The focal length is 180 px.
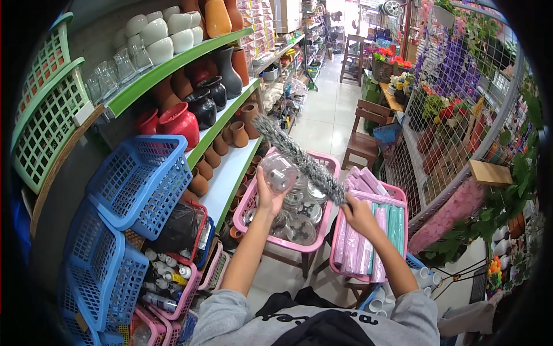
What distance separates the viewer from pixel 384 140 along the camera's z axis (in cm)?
125.1

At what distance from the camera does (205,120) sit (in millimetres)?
658

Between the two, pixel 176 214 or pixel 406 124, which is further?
pixel 406 124

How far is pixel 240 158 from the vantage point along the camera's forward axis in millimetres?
1163

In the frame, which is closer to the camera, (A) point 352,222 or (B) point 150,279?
(A) point 352,222

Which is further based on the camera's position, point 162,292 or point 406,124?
point 406,124

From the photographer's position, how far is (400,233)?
0.57 m

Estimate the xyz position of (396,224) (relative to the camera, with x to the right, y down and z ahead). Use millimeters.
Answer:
(470, 217, 582)

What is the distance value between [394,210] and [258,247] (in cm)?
58.9

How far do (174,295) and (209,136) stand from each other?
704 millimetres

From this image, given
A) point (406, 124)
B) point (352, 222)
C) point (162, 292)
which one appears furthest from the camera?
point (406, 124)

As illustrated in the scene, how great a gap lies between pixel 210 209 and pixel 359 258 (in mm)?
762

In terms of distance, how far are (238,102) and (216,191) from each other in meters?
0.52

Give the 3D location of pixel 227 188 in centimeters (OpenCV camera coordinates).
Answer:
(-30.6, 9.8, 99.3)

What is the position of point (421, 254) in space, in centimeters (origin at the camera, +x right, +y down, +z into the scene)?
(89.0, 52.4, 75.4)

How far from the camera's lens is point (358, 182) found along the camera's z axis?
69.3cm

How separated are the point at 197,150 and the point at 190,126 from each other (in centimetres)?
11.0

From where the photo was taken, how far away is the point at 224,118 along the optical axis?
0.77 metres

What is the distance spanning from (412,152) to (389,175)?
0.45 m

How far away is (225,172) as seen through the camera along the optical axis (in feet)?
3.55

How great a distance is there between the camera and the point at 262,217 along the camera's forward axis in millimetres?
403

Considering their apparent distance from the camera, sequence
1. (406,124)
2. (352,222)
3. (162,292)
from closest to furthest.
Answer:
(352,222)
(162,292)
(406,124)

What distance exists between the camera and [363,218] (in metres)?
0.37
